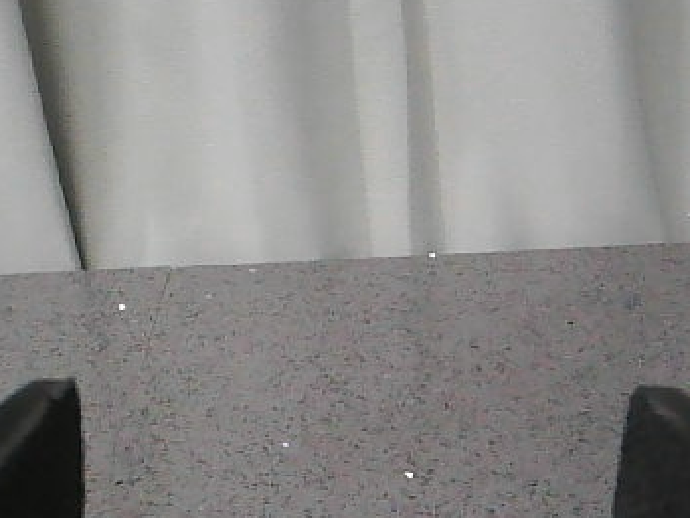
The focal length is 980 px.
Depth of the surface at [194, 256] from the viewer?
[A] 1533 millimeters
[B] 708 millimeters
B

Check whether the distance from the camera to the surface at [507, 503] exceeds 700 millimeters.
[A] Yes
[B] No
B

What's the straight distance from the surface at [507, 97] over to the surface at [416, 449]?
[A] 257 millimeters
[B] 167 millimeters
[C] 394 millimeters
A

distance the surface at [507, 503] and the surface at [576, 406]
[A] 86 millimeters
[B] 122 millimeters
A

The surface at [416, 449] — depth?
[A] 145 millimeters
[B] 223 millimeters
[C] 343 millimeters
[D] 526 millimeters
D

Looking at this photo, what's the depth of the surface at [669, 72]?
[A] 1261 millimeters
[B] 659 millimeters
B

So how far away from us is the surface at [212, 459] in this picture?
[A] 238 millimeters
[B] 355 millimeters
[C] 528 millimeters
C

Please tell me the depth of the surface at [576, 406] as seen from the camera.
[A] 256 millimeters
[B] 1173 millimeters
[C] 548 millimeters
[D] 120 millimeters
C

